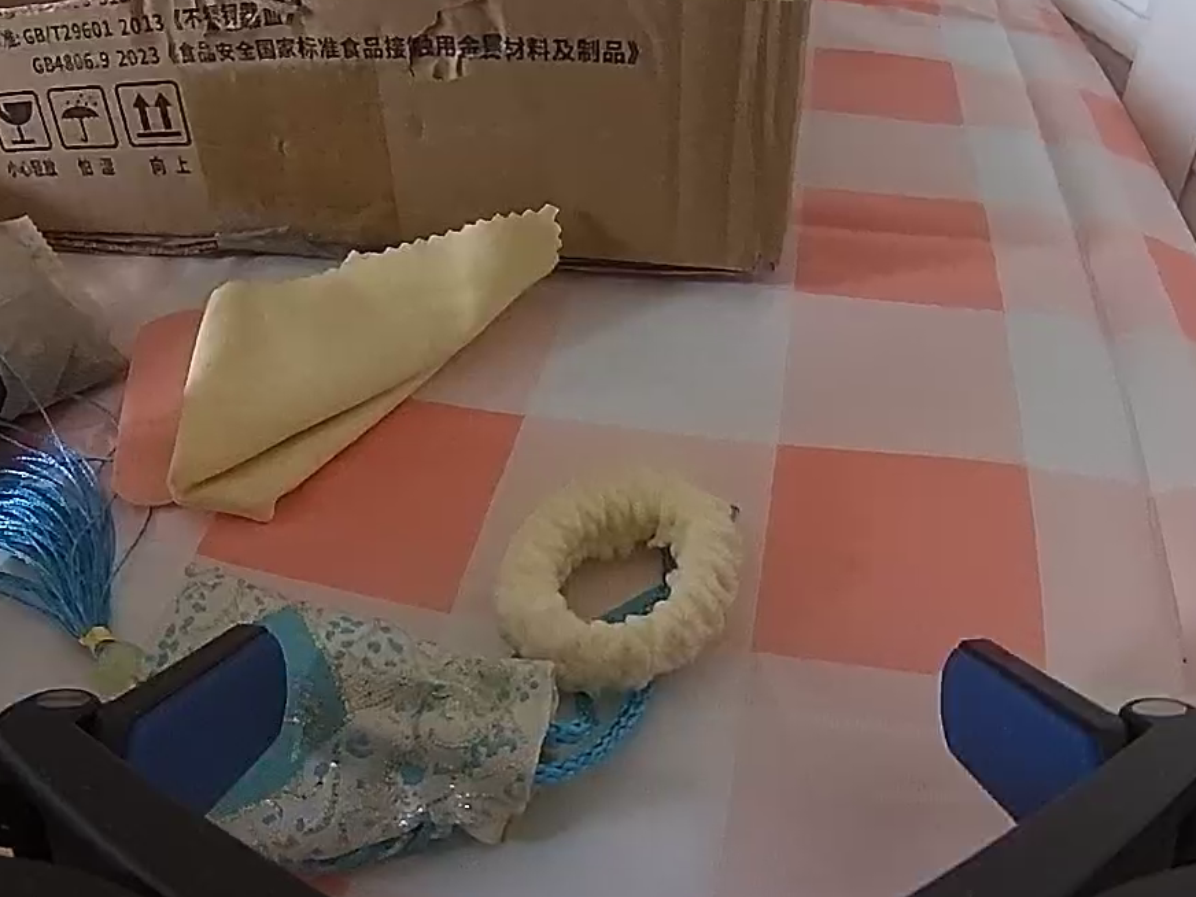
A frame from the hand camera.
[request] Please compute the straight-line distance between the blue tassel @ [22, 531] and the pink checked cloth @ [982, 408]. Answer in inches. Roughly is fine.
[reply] Approximately 8 inches.
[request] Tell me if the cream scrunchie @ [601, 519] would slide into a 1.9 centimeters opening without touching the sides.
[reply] no
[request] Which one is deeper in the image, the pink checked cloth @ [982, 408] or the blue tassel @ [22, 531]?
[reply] The pink checked cloth, it's more distant.
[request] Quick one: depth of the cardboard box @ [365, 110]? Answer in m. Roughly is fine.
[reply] Close to 0.23 meters.
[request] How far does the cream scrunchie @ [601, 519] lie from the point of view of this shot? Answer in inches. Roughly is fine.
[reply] I'd estimate 8 inches.
